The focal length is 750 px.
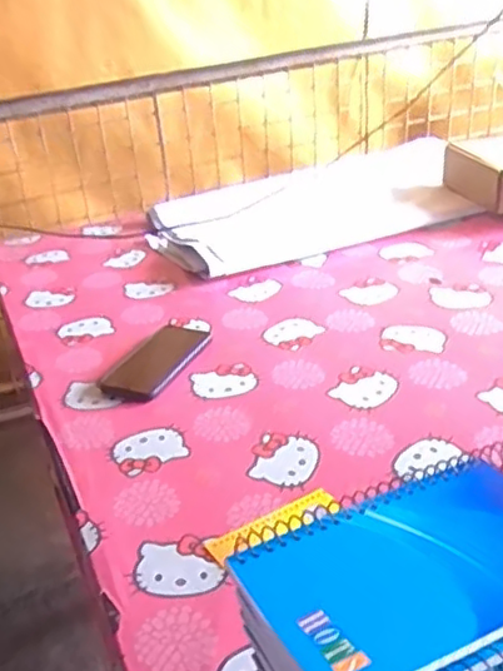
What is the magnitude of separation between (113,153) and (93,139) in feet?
0.150

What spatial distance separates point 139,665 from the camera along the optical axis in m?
0.538

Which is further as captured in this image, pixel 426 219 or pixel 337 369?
pixel 426 219

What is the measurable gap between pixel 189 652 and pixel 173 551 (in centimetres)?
11.3

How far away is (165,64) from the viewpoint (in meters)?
1.691

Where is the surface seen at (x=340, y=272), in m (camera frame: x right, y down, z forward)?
(0.135, -0.094, 1.162)

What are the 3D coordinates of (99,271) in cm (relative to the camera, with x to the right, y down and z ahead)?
(-25.2, -10.5, 124.7)

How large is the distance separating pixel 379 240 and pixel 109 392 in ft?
1.871

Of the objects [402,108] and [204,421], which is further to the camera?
[402,108]

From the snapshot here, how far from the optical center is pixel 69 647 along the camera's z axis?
1.594 m

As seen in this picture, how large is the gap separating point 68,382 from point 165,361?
125mm

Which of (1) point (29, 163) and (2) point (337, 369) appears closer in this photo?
(2) point (337, 369)

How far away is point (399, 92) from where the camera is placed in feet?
5.649

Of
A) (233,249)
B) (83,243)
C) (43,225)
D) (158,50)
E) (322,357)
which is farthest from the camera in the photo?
(158,50)

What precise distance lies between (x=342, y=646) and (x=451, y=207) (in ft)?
3.879

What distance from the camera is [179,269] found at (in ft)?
3.880

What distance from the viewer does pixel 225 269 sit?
46.03 inches

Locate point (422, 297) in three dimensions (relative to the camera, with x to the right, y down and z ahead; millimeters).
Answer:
(237, -51, 1065)

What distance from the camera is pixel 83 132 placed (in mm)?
1454

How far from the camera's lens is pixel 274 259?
1207 millimetres

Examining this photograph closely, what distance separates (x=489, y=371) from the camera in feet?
2.886

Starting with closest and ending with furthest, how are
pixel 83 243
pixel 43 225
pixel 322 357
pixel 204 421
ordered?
pixel 204 421 → pixel 322 357 → pixel 83 243 → pixel 43 225

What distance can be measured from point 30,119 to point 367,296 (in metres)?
0.738
